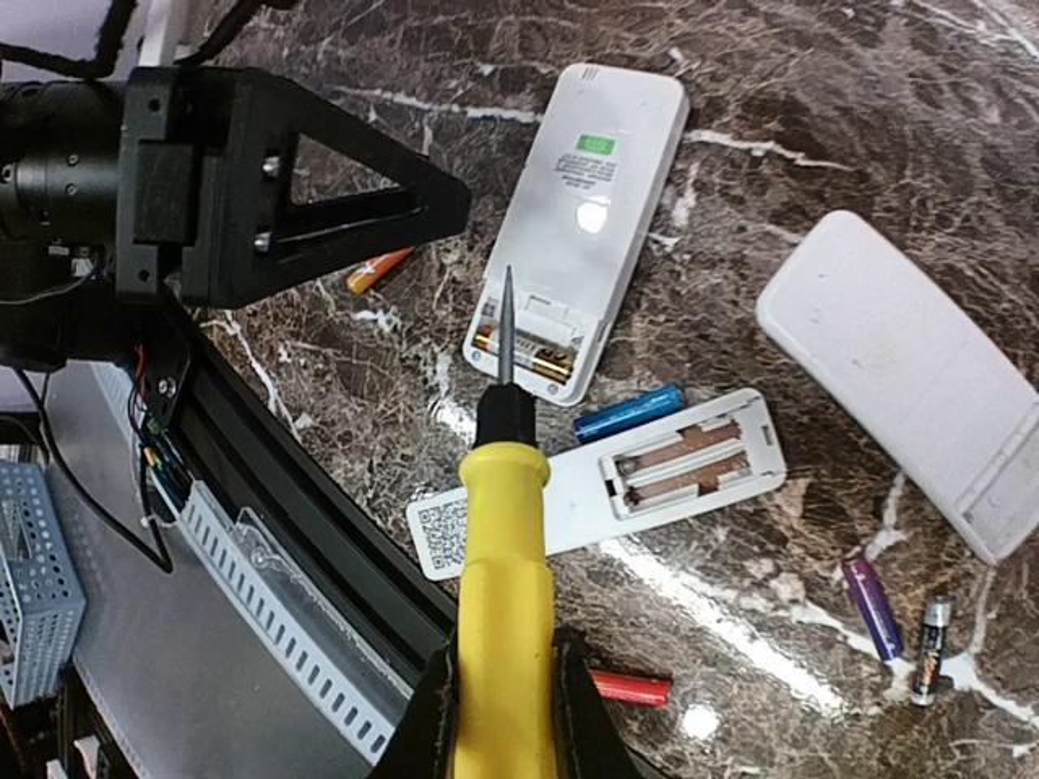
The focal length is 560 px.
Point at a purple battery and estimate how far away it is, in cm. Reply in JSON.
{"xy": [864, 585], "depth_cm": 15.7}
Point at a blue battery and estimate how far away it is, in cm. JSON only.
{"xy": [661, 401], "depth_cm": 19.4}
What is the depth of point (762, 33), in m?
0.184
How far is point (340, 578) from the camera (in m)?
0.273
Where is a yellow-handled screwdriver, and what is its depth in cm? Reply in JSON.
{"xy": [507, 601], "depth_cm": 8.8}
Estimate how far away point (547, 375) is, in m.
0.209
